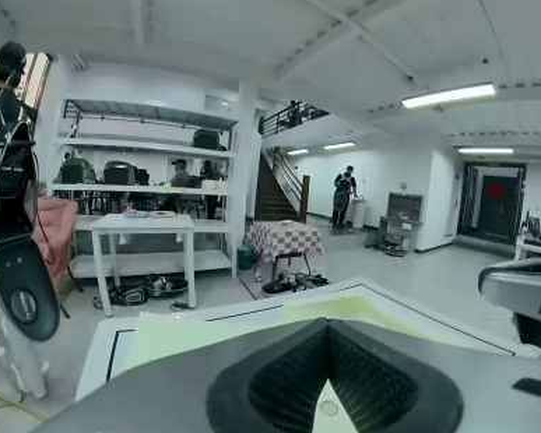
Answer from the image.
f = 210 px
Operator: What's the z-distance of the spot at (253, 243) from the camera?
Robot: Approx. 2.71 m
Operator: What depth would a depth sensor at the camera report for the spot at (278, 306)?
Robot: Approx. 0.56 m
Operator: What distance is the spot at (203, 64) from the camera at?
Robot: Approx. 2.43 m
Operator: Estimate how far from the lens the spot at (379, 127) is.
Robot: Approx. 3.90 m
Operator: distance camera the spot at (429, 157)
Robot: Approx. 3.56 m
Operator: How far into the scene is the spot at (459, 55), counting from the camera?
Robot: Approx. 1.35 m
